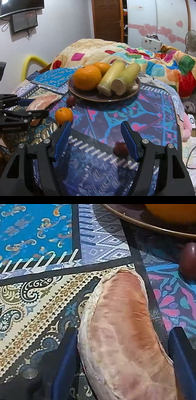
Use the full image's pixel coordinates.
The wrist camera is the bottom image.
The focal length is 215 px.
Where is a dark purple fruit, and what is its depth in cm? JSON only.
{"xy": [191, 260], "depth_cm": 14.7}
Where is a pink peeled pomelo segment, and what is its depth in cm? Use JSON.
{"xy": [125, 346], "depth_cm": 9.8}
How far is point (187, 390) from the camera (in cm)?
7.5
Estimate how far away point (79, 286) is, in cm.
15.2
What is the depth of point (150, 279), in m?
0.154
